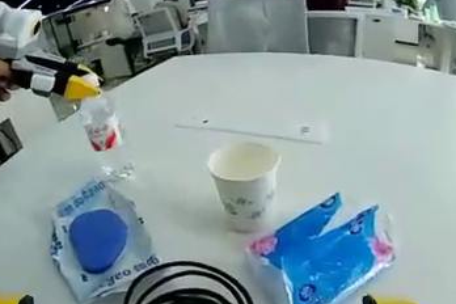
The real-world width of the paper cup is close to 6.0 cm.
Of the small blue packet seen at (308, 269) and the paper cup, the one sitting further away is the paper cup.
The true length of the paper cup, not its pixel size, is 10.1 cm.
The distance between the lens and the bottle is 38.1 cm.
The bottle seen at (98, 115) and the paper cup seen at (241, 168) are 22.2 cm apart.
